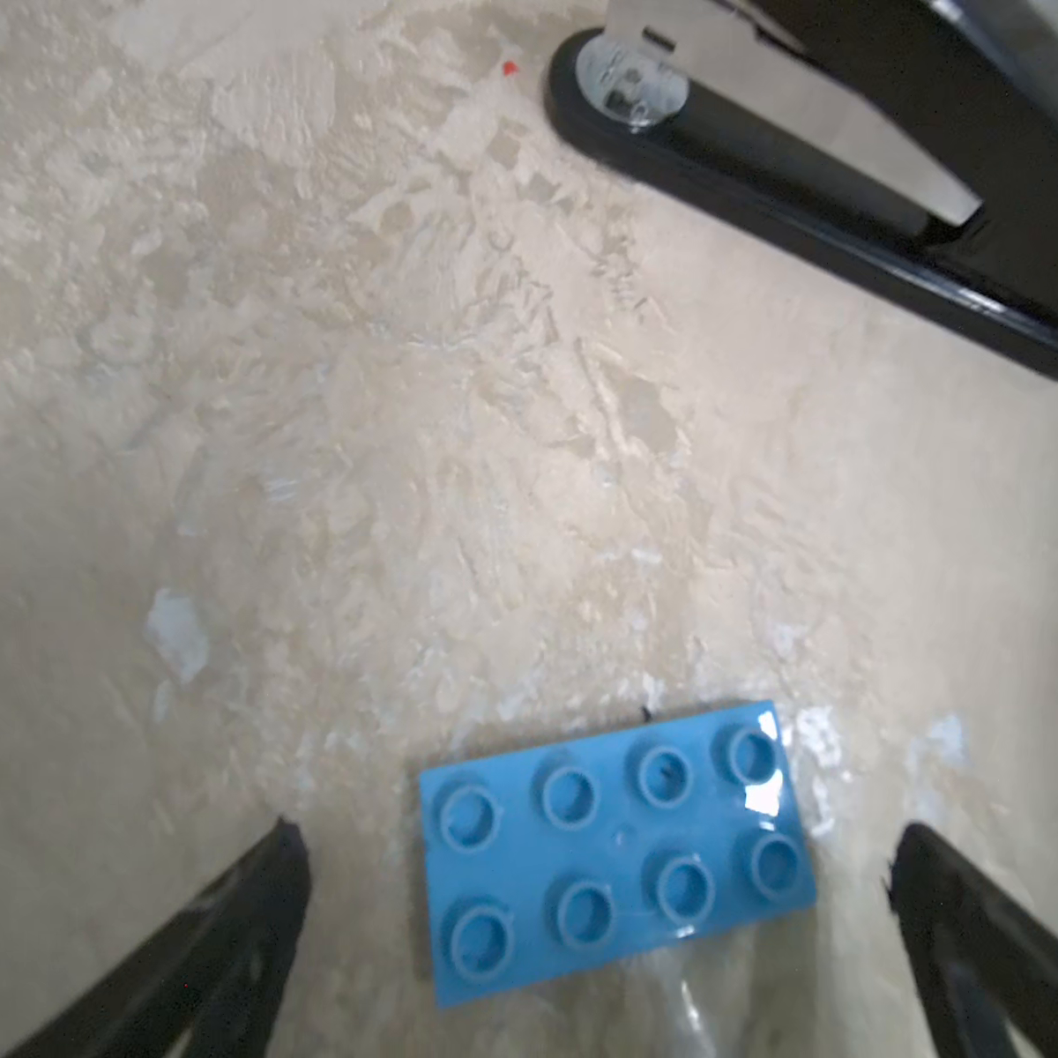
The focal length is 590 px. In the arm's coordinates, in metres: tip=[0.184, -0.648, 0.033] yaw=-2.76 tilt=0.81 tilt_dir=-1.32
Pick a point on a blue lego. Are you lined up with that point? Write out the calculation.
Blue lego: pixel (615, 848)
Going straight down, the gripper lands at: (590, 848)
Offset right in the image: about 0.004 m
Offset up in the image: about -0.001 m
Image right, in the arm's axes = (cos(yaw), sin(yaw)) = (cos(-2.76), sin(-2.76)) = (-0.928, -0.372)
Image up, in the arm's axes = (-sin(yaw), cos(yaw)) = (0.372, -0.928)
Move = offset right * image right + offset up * image up = 0.004 * (-0.928, -0.372) + (-0.001) * (0.372, -0.928) = (-0.004, -0.001) m
New position = tip + move = (0.184, -0.648) + (-0.004, -0.001) = (0.180, -0.649) m
Distance to move = sqrt((-0.004)^2 + (-0.001)^2) = 0.004 m
Lined up (within 0.02 m)? 0.004 < 0.02, so yes
